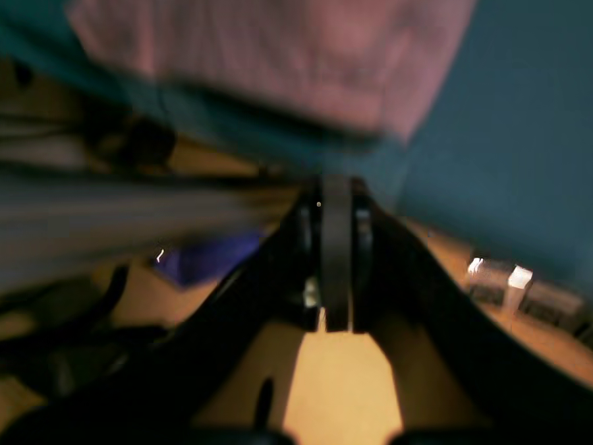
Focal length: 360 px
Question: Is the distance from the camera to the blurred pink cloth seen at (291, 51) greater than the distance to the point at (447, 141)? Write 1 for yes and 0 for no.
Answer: 1

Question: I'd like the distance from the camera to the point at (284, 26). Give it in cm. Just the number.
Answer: 20.2

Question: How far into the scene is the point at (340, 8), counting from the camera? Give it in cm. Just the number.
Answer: 18.5

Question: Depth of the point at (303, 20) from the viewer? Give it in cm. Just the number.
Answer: 19.6

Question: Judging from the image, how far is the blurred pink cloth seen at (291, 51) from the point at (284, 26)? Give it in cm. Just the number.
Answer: 1.4

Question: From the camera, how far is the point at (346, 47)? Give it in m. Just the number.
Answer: 0.186

